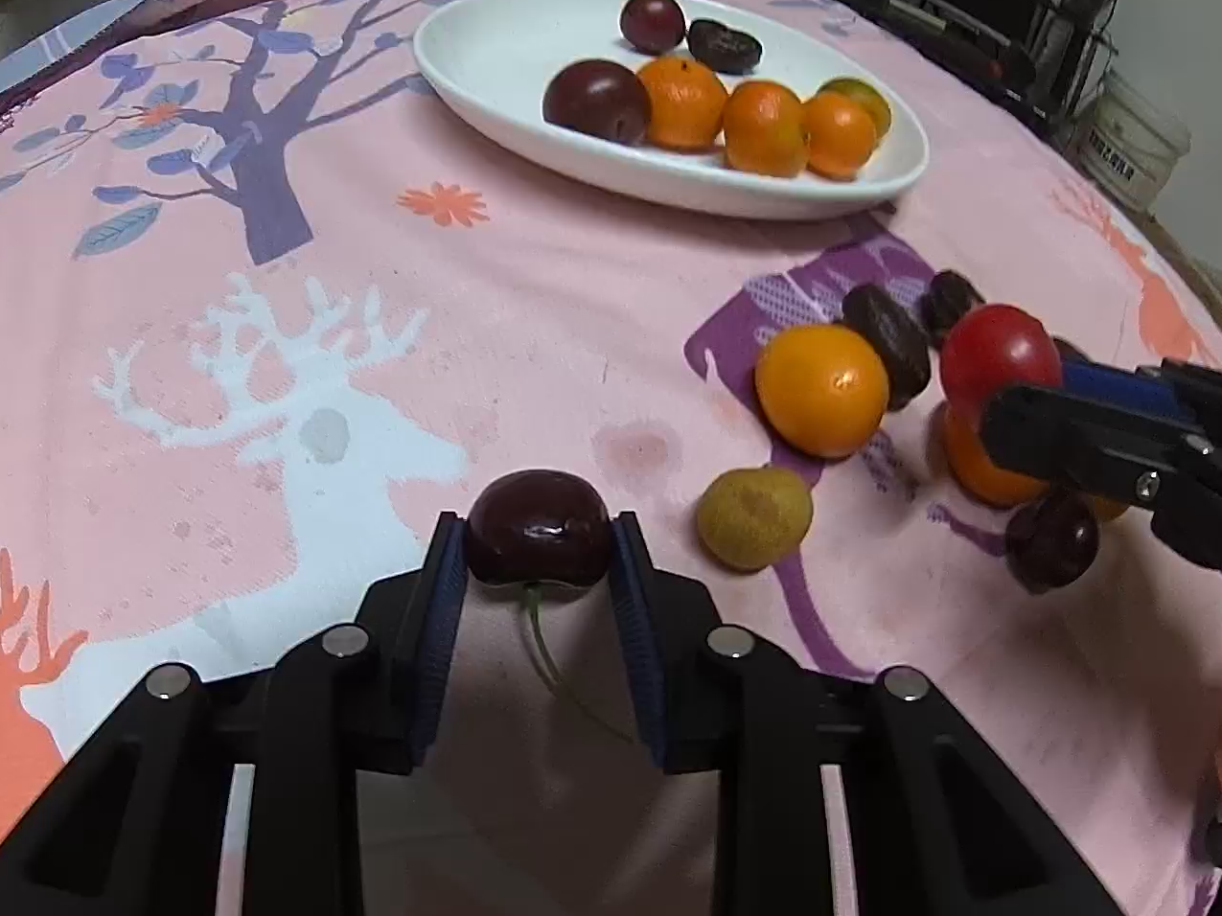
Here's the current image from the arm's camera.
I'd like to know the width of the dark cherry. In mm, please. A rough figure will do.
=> 28
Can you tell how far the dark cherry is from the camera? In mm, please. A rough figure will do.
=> 109
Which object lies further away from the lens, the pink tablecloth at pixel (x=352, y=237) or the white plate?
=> white plate
